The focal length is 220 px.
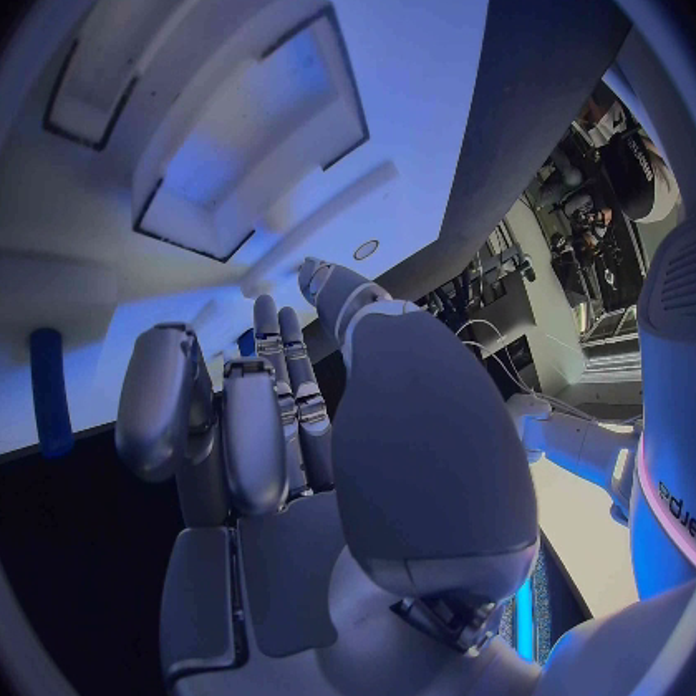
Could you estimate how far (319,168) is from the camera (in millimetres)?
67

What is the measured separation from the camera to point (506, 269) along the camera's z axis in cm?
131.7

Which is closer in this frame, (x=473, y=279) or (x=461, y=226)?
(x=461, y=226)

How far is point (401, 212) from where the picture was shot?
0.155m

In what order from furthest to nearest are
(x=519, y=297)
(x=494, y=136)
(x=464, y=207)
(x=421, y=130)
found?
(x=519, y=297), (x=464, y=207), (x=494, y=136), (x=421, y=130)

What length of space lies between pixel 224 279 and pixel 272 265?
3.0 cm

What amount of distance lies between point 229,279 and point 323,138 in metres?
0.091

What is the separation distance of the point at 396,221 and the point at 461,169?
2.42 inches

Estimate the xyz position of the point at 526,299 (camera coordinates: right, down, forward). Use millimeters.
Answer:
(1181, -272, 1192)

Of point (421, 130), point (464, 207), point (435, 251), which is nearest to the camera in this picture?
point (421, 130)

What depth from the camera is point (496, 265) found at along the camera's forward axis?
1.203 meters

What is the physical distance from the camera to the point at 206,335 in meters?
0.154

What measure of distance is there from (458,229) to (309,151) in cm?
26.2

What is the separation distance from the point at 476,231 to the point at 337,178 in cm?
30.0

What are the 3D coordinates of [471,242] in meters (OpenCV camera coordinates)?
(0.224, -0.156, 0.355)

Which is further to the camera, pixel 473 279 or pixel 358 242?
pixel 473 279

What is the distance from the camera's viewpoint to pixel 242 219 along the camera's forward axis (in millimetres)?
71

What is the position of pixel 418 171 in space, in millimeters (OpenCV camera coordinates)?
(43, -88, 119)

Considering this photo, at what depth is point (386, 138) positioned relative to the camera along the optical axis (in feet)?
0.285

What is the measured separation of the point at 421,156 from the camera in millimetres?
107

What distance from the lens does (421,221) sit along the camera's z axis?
0.186 meters

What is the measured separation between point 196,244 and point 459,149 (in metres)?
0.152

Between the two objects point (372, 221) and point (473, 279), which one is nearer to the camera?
point (372, 221)
